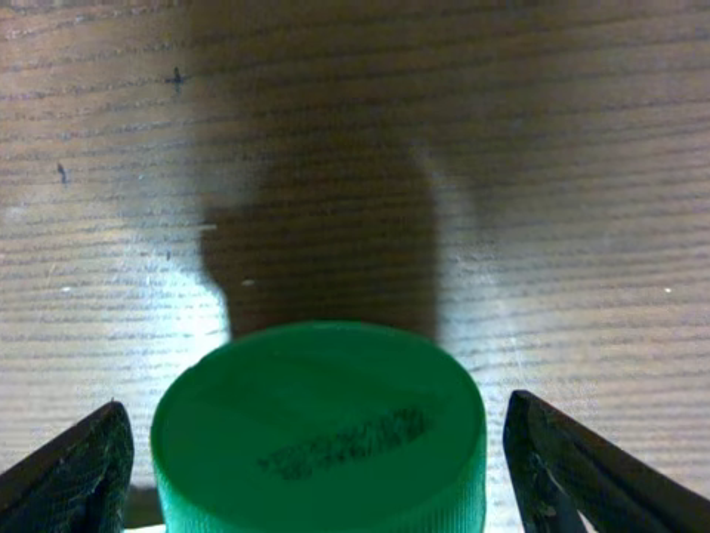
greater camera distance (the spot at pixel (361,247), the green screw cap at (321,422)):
The spot at pixel (361,247)
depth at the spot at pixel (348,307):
12.8 centimetres
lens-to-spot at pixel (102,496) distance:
8.0 centimetres
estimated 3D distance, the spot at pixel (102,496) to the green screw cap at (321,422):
4.1 centimetres
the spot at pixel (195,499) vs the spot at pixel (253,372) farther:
The spot at pixel (253,372)
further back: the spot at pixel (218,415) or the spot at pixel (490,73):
The spot at pixel (490,73)
